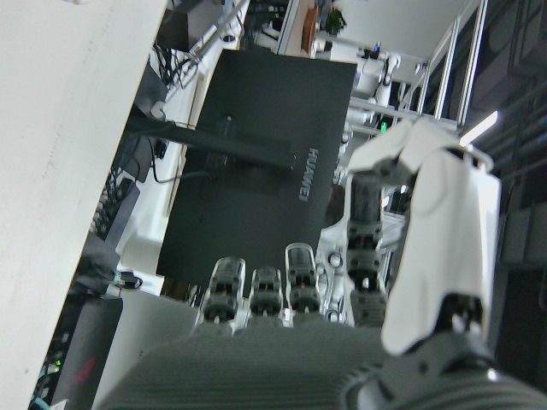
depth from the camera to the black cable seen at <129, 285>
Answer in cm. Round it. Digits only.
78
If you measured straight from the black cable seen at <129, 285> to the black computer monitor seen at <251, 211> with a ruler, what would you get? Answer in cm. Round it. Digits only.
28
